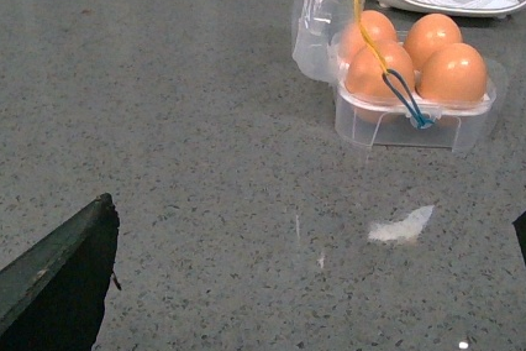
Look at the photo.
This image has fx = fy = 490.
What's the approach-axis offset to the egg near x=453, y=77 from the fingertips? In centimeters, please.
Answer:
It's 19.2cm.
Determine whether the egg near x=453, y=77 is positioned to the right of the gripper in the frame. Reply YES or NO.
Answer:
YES
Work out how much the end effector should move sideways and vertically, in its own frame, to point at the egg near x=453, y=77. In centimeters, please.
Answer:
Shift 10.1cm right and 6.3cm down.
